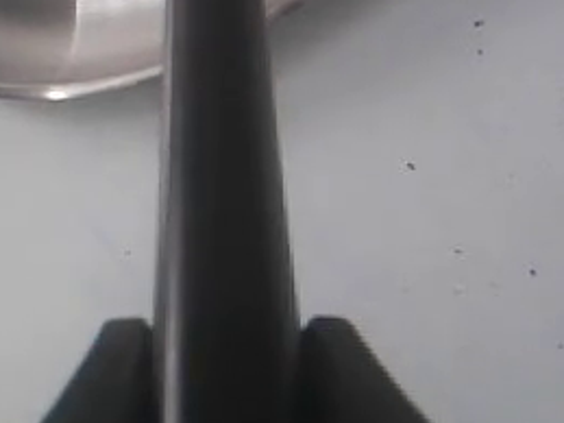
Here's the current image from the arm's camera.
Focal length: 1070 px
Between the spot at pixel (48, 284) and the spot at pixel (334, 376), the one more in the foreground is the spot at pixel (334, 376).
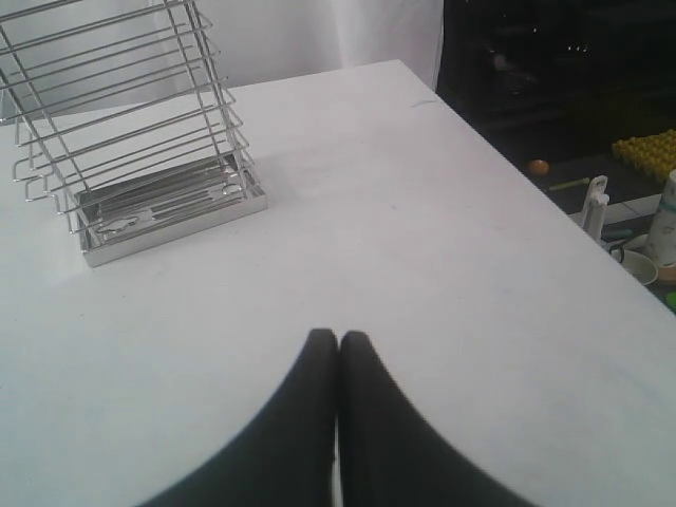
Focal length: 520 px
Between the spot at pixel (123, 318) and the spot at pixel (614, 92), the one more in the foreground is the spot at pixel (123, 318).
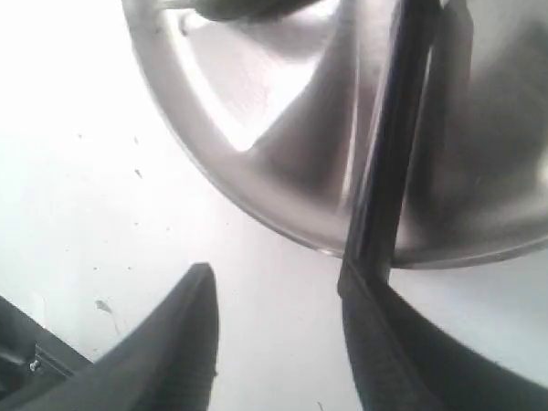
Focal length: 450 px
Between the spot at pixel (330, 345) and the spot at pixel (536, 355), the one more in the foreground is the spot at pixel (536, 355).
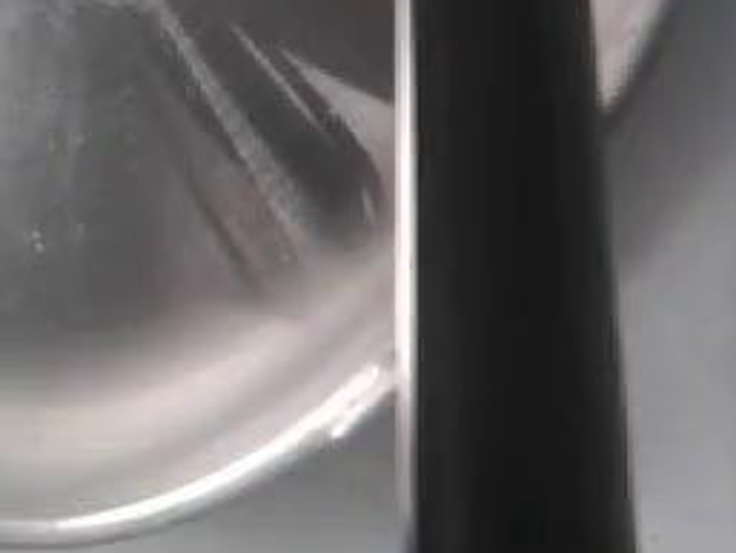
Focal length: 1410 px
Between the spot at pixel (620, 121) and the spot at pixel (227, 265), the one more in the foreground is the spot at pixel (620, 121).
